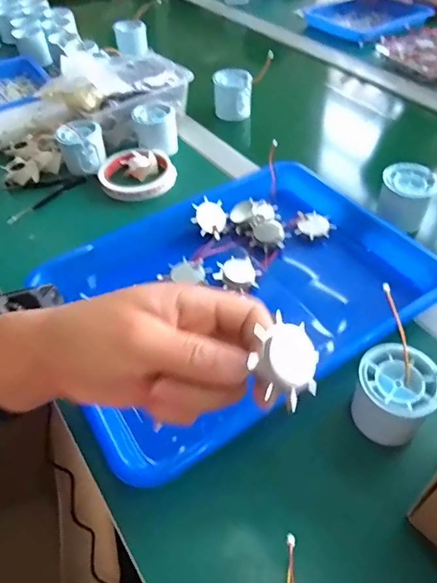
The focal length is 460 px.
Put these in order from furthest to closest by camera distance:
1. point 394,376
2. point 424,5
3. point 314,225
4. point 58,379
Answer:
point 424,5 → point 314,225 → point 394,376 → point 58,379

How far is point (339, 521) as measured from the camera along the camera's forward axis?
330mm

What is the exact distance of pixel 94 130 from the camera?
1.852ft

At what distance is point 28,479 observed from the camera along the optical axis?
969 millimetres

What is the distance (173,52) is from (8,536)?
4.050 ft

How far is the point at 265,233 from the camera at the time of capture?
1.560 feet

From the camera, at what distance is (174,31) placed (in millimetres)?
1212

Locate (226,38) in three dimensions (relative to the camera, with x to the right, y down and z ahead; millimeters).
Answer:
(20, -686, 1242)

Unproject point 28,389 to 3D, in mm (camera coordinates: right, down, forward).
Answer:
(-113, 58, 272)

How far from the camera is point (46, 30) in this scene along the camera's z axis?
2.651 ft

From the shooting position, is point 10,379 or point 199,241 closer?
point 10,379

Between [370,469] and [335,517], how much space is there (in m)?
0.044

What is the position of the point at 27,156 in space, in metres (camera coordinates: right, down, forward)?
(-0.257, -0.180, 0.614)

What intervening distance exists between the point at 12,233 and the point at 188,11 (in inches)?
35.98

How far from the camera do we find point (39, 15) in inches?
34.22

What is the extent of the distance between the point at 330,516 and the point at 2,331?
0.847ft

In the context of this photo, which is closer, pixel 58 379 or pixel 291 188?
pixel 58 379

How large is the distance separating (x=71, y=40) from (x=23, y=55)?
10.5 centimetres

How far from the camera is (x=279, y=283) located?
45.8 cm

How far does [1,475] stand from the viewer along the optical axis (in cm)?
94.8

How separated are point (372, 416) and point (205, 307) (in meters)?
0.184

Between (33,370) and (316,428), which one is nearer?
(33,370)

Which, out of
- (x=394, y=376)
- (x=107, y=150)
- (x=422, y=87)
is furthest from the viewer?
(x=422, y=87)
